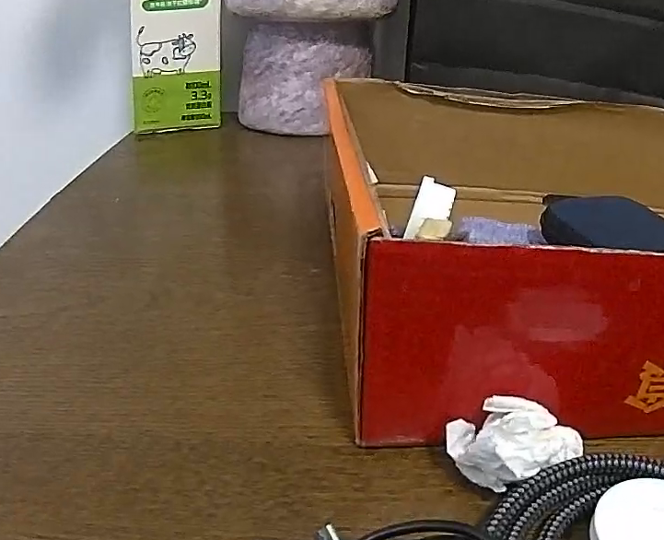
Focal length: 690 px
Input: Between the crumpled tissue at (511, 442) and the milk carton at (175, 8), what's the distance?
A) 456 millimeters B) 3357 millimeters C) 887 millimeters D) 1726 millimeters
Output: A
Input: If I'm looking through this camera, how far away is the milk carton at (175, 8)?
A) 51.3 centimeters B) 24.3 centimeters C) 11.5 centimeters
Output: A
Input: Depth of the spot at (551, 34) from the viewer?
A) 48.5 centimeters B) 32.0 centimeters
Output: A
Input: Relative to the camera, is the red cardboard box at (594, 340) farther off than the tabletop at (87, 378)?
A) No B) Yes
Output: A
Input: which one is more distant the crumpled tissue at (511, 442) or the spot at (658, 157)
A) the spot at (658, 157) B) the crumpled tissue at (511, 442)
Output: A
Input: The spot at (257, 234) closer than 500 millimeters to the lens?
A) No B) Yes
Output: B
